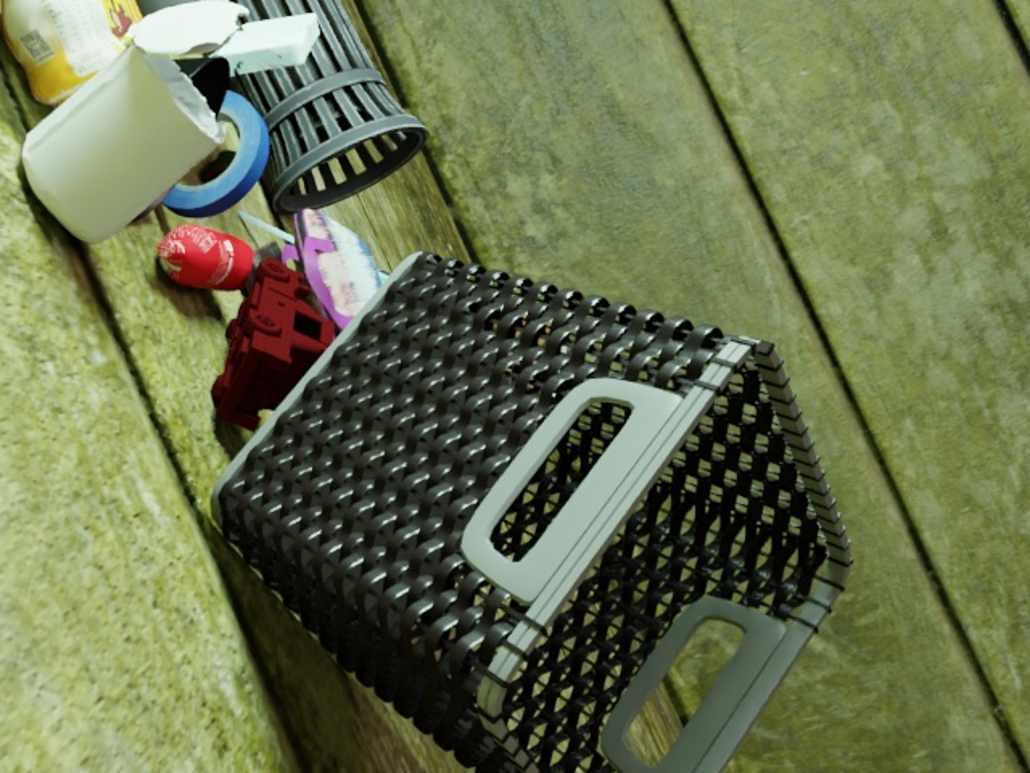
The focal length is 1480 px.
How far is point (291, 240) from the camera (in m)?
1.281
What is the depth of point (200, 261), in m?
0.994
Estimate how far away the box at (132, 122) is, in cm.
82.8
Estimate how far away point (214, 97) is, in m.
0.934
